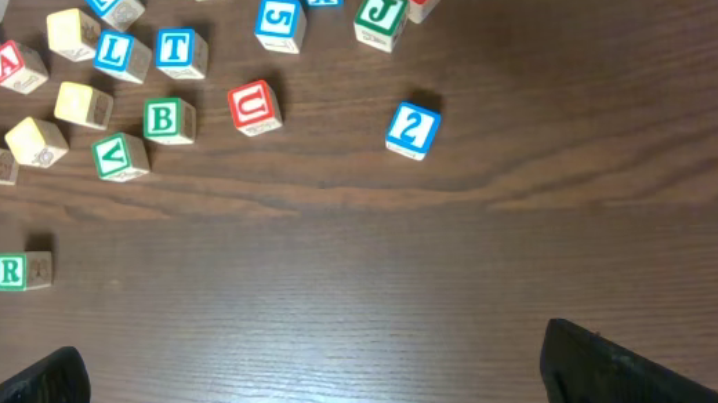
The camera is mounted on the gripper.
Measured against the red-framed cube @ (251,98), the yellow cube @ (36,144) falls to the left in the image.
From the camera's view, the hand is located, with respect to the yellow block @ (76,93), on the right.
